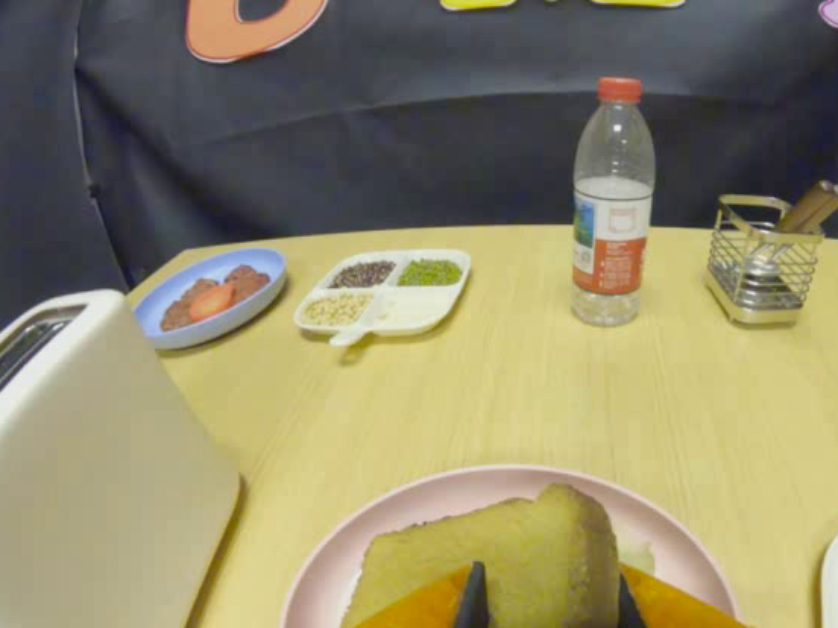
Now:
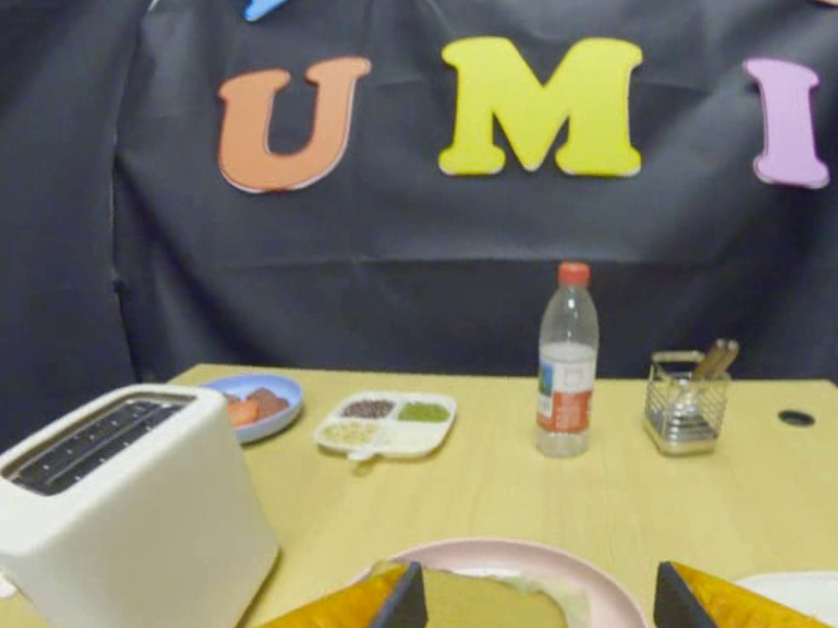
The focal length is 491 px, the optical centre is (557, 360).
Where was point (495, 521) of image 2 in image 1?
[521, 417]
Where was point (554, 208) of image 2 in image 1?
[584, 39]
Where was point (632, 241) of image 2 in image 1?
[680, 72]
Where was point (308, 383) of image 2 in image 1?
[295, 252]
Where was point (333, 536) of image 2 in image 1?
[310, 451]
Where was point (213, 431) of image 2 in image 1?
[103, 350]
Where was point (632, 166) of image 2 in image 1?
out of view
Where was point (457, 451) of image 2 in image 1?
[471, 321]
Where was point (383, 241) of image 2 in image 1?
[379, 87]
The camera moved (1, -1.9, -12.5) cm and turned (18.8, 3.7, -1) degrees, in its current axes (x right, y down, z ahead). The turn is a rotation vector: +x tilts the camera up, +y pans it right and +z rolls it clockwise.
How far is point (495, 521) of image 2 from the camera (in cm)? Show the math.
In image 1: (521, 417)
Lens distortion: too large to triangulate
Depth: about 42.6 cm
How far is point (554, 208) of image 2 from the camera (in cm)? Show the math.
In image 1: (584, 39)
Lens distortion: too large to triangulate
Depth: about 83.6 cm
